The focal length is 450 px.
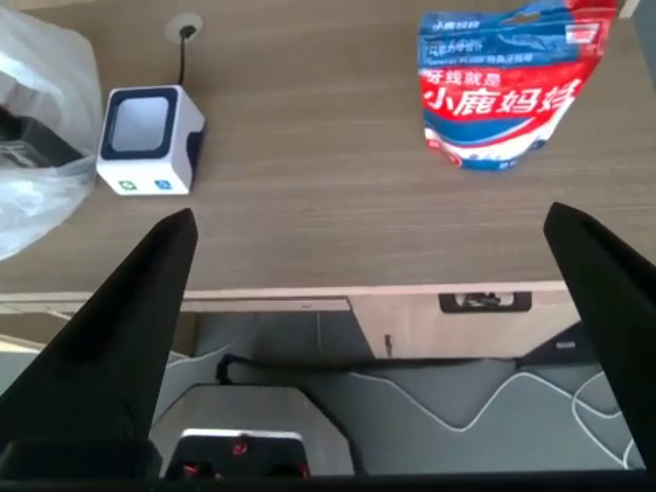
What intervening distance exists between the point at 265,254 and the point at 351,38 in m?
0.32

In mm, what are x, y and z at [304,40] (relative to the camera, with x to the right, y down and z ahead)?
(-32, -280, 607)

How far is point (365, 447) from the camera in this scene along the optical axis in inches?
41.73

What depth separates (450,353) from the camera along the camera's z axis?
37.41 inches

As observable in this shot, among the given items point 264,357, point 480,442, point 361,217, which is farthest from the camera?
point 264,357

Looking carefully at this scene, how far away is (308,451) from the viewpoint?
90.0 cm

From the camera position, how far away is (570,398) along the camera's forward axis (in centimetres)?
104.0

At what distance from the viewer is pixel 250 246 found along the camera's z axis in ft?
1.64

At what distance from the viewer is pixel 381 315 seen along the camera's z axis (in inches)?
24.98

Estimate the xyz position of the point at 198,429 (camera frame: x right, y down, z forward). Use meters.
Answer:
(-0.271, 0.387, 0.945)

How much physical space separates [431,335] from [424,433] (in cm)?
40.4

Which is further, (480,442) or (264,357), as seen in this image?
(264,357)

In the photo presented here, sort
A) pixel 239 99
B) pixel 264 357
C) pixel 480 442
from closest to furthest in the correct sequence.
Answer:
pixel 239 99, pixel 480 442, pixel 264 357

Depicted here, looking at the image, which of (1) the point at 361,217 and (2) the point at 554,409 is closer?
(1) the point at 361,217

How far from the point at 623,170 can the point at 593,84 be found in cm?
11.8

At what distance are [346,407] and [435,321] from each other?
52.6cm

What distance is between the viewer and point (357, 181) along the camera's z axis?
51.1 centimetres

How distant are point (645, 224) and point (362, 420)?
0.81 meters

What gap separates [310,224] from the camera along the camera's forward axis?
1.637 feet

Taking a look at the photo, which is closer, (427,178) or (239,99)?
(427,178)

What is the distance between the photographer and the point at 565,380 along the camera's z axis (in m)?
1.06

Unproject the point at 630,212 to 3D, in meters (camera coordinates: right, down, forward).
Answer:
(0.309, -0.034, 0.449)

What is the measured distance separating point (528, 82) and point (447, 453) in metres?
0.91
